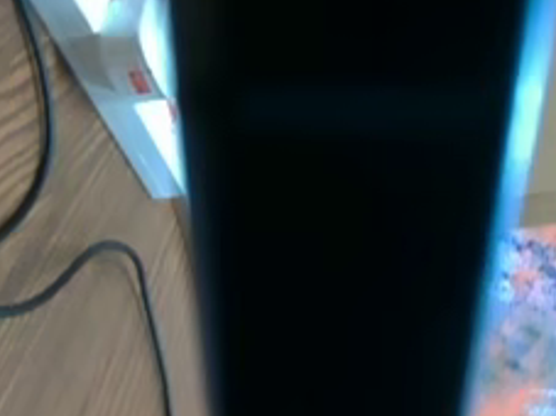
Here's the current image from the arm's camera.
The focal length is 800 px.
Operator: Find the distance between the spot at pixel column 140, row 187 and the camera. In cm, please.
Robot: 52 centimeters
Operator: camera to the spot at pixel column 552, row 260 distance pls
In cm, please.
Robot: 103 centimeters
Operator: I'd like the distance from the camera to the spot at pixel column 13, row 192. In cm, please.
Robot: 37 centimeters
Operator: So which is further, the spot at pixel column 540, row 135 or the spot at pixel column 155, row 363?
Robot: the spot at pixel column 540, row 135
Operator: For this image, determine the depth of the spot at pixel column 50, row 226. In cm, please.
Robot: 40 centimeters
